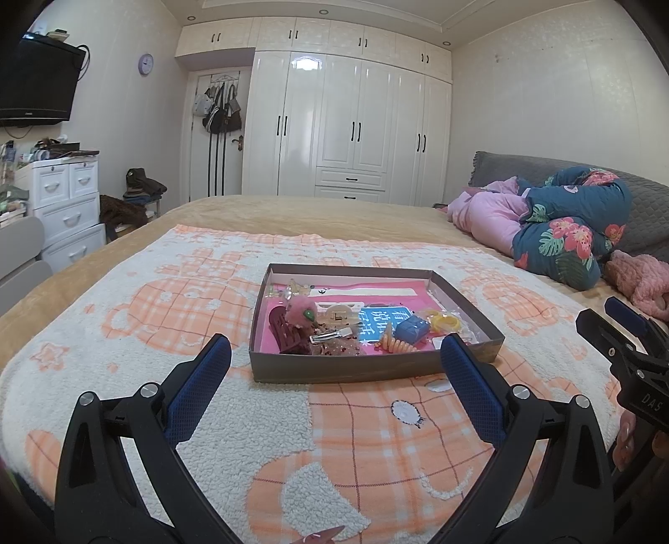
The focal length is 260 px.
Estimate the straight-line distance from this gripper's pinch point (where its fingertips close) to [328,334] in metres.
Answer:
0.147

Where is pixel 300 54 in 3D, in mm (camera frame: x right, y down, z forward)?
(-363, -2303, 2079)

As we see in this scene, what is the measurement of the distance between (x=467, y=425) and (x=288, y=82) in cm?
296.9

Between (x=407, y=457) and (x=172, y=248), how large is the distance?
60.6 cm

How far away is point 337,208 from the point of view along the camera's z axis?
1.328 metres

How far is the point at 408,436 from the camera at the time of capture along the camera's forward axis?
6.89 inches

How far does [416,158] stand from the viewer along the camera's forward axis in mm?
2698

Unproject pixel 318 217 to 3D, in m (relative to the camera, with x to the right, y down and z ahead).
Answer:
(-0.065, -0.202, 1.045)

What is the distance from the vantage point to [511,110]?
5.244 ft

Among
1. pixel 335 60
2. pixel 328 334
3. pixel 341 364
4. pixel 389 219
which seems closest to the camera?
pixel 341 364

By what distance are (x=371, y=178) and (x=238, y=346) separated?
8.927ft

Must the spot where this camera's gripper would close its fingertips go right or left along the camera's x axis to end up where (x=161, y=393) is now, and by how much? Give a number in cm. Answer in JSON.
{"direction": "left", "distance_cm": 5.2}

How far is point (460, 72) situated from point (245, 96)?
2661 millimetres

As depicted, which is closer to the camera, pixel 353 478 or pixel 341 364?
pixel 353 478

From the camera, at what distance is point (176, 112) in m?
2.301

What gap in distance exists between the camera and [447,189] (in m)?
2.806

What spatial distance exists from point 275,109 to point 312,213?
1922mm

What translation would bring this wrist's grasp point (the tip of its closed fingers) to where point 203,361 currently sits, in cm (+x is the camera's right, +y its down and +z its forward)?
(-4.7, -0.1, -5.1)

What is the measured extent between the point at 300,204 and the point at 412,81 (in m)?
2.361

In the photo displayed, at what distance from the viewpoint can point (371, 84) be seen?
7.612ft

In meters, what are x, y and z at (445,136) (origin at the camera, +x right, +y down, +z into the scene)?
(1.344, -1.575, 2.638)

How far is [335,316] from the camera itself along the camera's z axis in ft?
1.020

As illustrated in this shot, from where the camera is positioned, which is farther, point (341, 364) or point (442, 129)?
point (442, 129)

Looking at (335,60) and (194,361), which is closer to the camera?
(194,361)

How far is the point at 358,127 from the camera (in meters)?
2.494

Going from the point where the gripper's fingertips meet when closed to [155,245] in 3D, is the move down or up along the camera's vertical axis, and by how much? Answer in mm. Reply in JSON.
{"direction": "up", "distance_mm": 88}

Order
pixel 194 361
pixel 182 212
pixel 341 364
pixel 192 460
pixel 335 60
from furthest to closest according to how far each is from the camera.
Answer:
pixel 335 60, pixel 182 212, pixel 341 364, pixel 192 460, pixel 194 361
